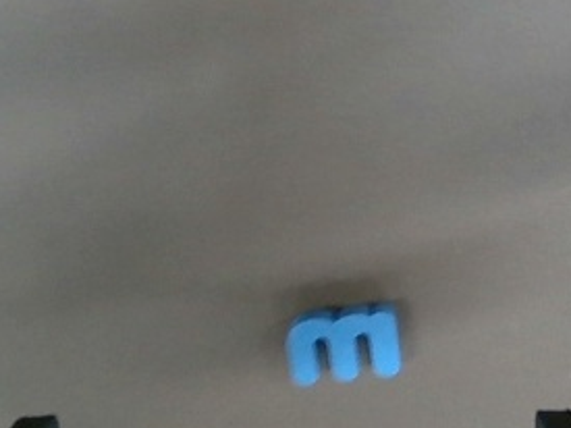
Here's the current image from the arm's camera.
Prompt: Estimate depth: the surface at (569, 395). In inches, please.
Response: 11.6 in

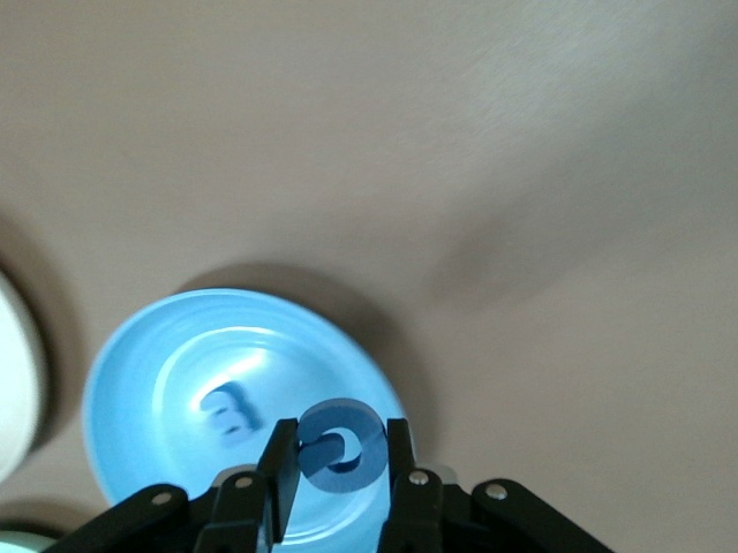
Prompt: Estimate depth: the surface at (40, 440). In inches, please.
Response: 12.0 in

